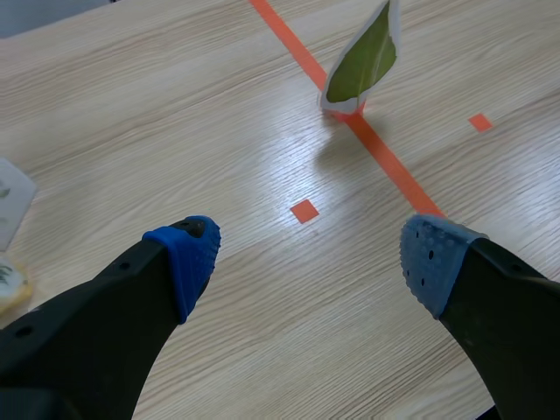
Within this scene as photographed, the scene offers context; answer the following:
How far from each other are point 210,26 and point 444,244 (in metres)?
0.437

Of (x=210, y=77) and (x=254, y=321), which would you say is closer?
(x=254, y=321)

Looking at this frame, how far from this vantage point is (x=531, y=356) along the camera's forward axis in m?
0.077

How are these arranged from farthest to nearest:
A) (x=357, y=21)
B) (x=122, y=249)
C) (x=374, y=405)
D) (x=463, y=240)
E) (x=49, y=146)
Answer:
(x=357, y=21) > (x=49, y=146) > (x=122, y=249) > (x=374, y=405) > (x=463, y=240)

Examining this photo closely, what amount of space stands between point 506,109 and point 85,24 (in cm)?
51.9

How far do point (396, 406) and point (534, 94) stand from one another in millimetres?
362

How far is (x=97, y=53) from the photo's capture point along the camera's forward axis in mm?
415

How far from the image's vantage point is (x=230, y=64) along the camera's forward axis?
405 mm

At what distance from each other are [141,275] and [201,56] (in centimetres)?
38.8

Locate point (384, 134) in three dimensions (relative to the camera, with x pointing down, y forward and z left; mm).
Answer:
(-87, 360, -107)

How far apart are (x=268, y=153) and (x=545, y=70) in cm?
33.9

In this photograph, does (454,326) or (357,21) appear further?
(357,21)

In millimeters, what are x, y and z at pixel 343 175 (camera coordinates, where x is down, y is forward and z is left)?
(-41, 339, -60)

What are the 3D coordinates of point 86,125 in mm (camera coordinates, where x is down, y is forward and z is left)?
(-99, 370, 214)

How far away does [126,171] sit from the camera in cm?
34.6

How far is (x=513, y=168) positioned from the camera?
341 millimetres

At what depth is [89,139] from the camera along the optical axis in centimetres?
36.3

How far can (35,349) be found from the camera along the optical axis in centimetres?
6.0

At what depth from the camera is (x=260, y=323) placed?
283 millimetres

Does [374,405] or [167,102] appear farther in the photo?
[167,102]

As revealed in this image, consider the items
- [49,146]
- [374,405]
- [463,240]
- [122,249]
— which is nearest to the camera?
[463,240]

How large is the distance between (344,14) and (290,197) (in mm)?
275

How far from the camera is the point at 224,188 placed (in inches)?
13.20
